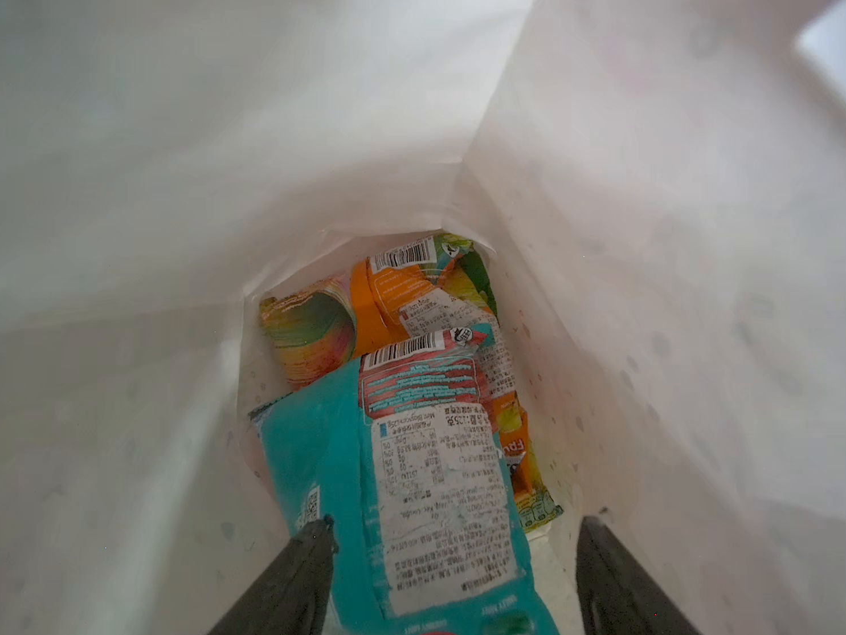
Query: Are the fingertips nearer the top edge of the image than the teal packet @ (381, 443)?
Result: no
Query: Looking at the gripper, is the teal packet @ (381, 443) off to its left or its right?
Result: left
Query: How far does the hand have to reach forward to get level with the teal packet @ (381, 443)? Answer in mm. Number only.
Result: 46
